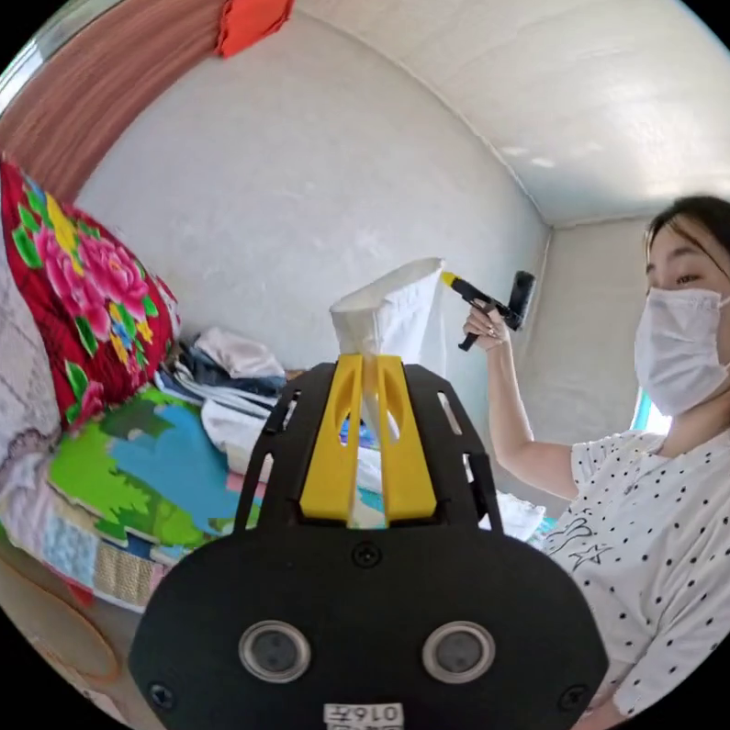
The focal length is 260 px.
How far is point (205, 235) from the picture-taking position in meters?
1.145

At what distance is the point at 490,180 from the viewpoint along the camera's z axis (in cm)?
208.9

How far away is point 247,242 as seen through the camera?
126.2cm

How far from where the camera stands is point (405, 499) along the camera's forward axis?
0.065 m

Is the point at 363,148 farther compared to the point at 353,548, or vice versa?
the point at 363,148

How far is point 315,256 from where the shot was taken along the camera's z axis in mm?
1458

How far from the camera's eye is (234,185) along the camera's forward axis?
3.742 ft

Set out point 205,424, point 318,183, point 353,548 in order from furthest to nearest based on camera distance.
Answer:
point 318,183
point 205,424
point 353,548

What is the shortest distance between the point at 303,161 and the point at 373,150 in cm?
55.0

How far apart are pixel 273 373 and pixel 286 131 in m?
1.487

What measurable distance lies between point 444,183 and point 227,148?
5.583 feet

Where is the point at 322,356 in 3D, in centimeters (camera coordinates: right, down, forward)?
(-26.5, -5.1, 160.8)

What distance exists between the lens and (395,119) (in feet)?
4.847

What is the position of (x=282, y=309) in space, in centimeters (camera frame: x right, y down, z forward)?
(-48.1, -31.5, 144.0)

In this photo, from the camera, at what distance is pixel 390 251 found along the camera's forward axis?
1.691 m

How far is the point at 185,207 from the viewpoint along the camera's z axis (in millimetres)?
1047

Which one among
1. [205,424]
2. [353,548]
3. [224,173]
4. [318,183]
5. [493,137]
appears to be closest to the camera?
[353,548]

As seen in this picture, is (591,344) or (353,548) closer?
(353,548)

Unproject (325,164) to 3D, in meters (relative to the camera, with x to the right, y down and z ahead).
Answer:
(-0.264, -1.265, 1.343)

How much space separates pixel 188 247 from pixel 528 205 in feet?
11.829

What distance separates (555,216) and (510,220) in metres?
1.160

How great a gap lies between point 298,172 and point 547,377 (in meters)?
3.135

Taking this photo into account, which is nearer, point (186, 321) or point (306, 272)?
point (186, 321)
